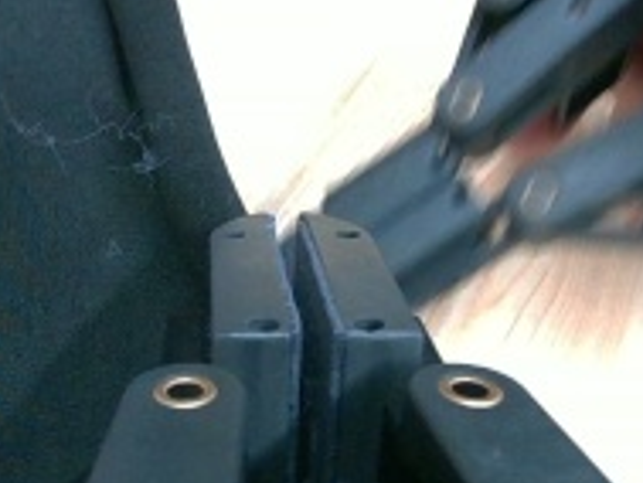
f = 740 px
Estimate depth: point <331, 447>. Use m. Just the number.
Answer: 0.086
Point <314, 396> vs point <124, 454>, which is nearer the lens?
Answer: point <124, 454>
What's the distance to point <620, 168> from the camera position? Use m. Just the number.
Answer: 0.122
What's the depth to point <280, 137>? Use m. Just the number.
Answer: 0.178
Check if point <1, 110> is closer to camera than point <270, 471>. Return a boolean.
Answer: False
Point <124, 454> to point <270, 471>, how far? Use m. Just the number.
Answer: 0.024
